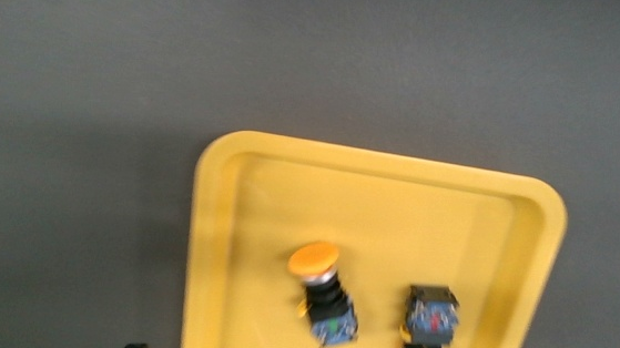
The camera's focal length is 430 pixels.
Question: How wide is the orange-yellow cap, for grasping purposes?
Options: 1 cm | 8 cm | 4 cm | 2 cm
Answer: 4 cm

